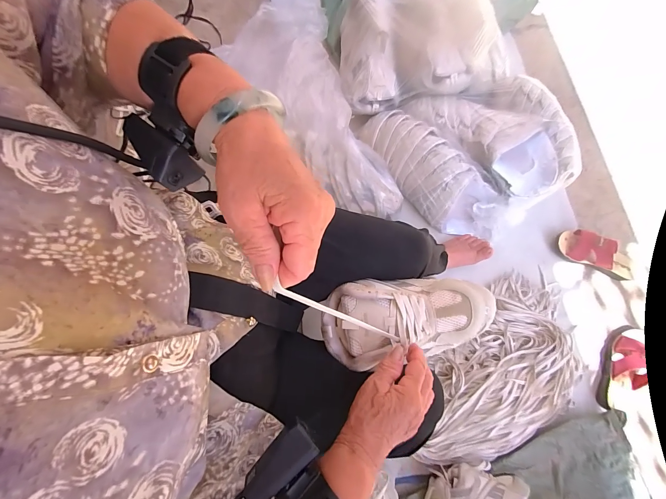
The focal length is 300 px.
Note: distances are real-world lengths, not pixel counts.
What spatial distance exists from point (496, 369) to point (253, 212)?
0.734 m

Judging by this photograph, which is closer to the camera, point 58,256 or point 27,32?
point 58,256

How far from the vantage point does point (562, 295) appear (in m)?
0.850

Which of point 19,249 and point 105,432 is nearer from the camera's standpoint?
point 19,249

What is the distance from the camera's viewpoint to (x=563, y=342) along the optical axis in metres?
0.718

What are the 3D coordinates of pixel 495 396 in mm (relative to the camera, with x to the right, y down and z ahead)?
(365, 330, 678)

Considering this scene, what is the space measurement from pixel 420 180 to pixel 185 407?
70.1cm

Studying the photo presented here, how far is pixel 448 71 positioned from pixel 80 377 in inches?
33.68

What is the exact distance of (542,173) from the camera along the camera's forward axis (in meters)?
0.745

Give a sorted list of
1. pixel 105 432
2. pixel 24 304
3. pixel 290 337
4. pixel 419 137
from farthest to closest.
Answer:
pixel 419 137 → pixel 290 337 → pixel 105 432 → pixel 24 304

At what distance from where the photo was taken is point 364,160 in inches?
27.15

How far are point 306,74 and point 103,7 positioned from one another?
1.976 feet

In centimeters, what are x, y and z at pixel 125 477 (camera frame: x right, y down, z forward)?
(-10.9, 12.0, 15.9)

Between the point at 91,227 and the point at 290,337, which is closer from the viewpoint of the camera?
the point at 91,227

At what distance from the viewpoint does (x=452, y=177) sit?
2.380 ft

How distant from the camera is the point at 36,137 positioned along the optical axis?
0.148m

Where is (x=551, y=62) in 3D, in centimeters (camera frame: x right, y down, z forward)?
(75.2, -64.4, 103.9)

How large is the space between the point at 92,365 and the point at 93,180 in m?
0.100

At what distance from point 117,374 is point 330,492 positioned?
193 mm

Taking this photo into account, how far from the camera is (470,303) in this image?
1.288 feet

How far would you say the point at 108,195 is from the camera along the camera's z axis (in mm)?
175

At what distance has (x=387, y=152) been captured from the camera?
0.798 m

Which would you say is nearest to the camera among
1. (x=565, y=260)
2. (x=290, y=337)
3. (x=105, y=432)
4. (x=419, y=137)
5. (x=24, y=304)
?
(x=24, y=304)
